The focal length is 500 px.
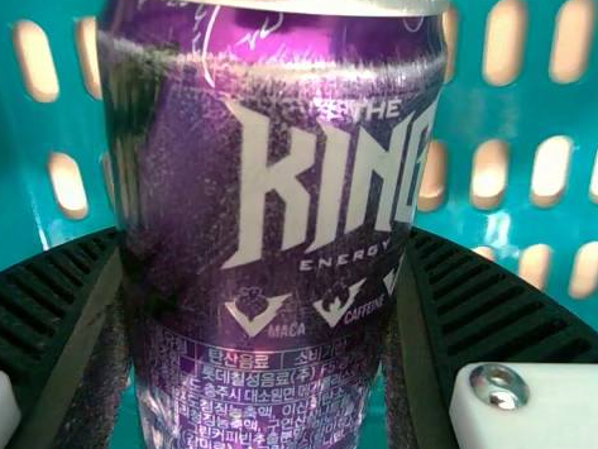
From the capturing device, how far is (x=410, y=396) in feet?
0.25

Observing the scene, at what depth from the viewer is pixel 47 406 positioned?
7.3 centimetres

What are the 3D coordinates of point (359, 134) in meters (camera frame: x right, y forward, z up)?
(0.009, 0.070, 0.013)

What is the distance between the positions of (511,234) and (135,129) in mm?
126

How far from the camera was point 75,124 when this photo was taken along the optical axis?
0.14 meters

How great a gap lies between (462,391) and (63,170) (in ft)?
0.44

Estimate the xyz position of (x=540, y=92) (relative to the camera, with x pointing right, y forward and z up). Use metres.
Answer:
(0.068, 0.136, 0.037)

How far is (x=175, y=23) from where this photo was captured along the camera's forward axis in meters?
0.06

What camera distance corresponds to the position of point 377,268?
0.285 feet

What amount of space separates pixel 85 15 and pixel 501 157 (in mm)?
124

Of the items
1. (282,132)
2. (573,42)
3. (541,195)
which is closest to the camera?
(282,132)

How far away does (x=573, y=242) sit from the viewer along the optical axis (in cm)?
15.8

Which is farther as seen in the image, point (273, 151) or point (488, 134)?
point (488, 134)

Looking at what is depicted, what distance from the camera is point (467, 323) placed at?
91mm

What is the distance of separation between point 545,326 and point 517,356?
0.01 m

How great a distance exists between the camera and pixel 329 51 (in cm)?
6.3

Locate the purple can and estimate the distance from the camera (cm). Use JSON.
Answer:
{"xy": [272, 153], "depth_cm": 6.8}
